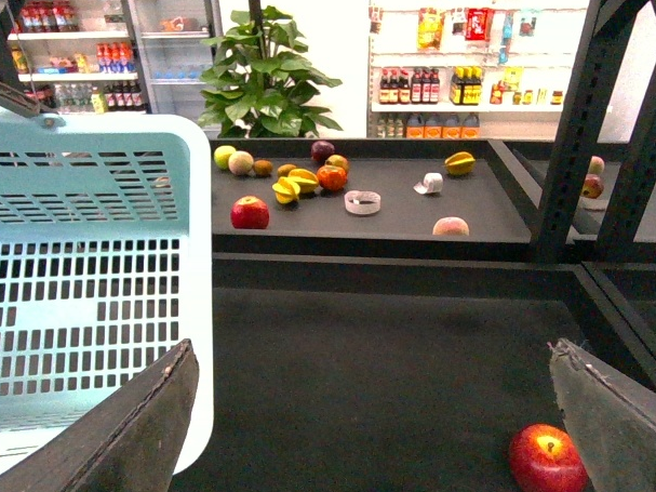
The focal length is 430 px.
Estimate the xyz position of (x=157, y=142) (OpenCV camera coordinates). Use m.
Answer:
(-0.140, -0.085, 0.354)

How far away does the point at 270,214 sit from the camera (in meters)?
1.175

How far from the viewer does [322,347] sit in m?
0.709

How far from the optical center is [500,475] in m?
0.508

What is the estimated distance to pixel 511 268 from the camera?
0.777 metres

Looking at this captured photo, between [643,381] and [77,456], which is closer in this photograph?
[77,456]

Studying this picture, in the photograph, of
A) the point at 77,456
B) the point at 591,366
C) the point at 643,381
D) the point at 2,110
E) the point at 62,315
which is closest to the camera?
the point at 77,456

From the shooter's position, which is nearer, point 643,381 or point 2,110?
point 2,110

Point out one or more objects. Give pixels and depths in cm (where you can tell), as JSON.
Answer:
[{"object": "basket wall", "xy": [91, 292], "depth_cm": 48.5}, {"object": "red apple", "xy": [547, 462]}]

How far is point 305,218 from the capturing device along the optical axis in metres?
1.150

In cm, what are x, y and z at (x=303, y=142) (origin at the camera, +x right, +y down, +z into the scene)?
(-9.3, -39.0, 162.8)

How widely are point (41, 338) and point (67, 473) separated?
48.1cm

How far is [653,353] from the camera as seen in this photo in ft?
1.961

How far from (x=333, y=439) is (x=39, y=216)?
438 millimetres

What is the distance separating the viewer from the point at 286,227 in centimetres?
110.8

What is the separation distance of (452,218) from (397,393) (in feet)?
1.669

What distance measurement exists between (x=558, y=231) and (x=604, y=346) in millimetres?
227

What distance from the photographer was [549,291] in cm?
78.6
